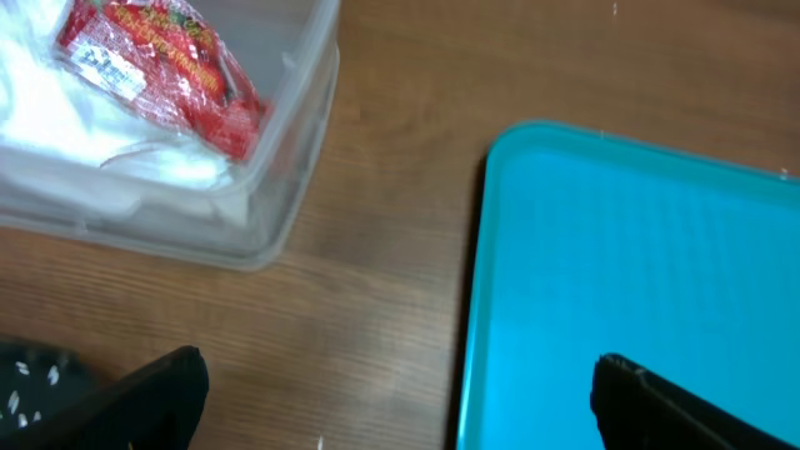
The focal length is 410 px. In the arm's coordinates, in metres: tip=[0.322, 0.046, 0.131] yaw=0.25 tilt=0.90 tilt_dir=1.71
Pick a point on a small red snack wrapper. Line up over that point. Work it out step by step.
Small red snack wrapper: pixel (143, 48)
Spot straight below the gripper: (363, 396)
Offset right in the picture ≈ -0.130 m
Offset up in the picture ≈ 0.169 m
Picture right, in the arm's axes = (cos(yaw), sin(yaw)) = (cos(0.25), sin(0.25)) = (0.969, 0.247)
Picture up, in the arm's axes = (-sin(yaw), cos(yaw)) = (-0.247, 0.969)
Move = offset right × picture right + offset up × picture up = -0.130 × (0.969, 0.247) + 0.169 × (-0.247, 0.969) = (-0.168, 0.132) m
Target = tip + move = (0.322, 0.046) + (-0.168, 0.132) = (0.154, 0.178) m
Length of the move = √((-0.168)² + 0.132²) = 0.214 m
Lined up to begin with (within 0.02 m)? 0.214 ≥ 0.02, so no
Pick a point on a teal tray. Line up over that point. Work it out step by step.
Teal tray: pixel (638, 260)
Spot straight below the gripper: (363, 396)
Offset right in the picture ≈ 0.186 m
Offset up in the picture ≈ 0.089 m
Picture right, in the arm's axes = (cos(yaw), sin(yaw)) = (cos(0.25), sin(0.25)) = (0.969, 0.247)
Picture up, in the arm's axes = (-sin(yaw), cos(yaw)) = (-0.247, 0.969)
Move = offset right × picture right + offset up × picture up = 0.186 × (0.969, 0.247) + 0.089 × (-0.247, 0.969) = (0.158, 0.132) m
Target = tip + move = (0.322, 0.046) + (0.158, 0.132) = (0.480, 0.178) m
Length of the move = √(0.158² + 0.132²) = 0.206 m
Lined up to begin with (within 0.02 m)? 0.206 ≥ 0.02, so no
